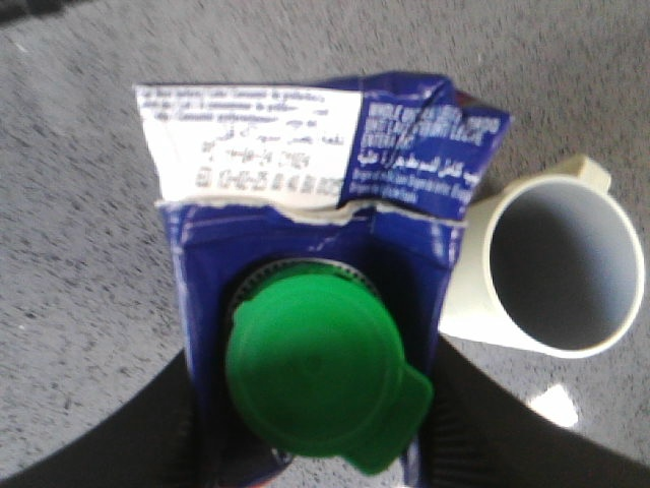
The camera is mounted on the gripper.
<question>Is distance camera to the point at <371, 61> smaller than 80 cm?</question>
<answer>Yes.</answer>
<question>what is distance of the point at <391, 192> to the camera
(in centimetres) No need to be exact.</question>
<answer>9</answer>
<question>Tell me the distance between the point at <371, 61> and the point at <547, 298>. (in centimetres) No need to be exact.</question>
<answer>19</answer>
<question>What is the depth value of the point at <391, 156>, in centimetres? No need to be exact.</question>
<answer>9</answer>
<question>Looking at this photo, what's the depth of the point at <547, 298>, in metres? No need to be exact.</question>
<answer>0.28</answer>
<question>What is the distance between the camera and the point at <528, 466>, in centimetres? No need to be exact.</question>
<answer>6</answer>
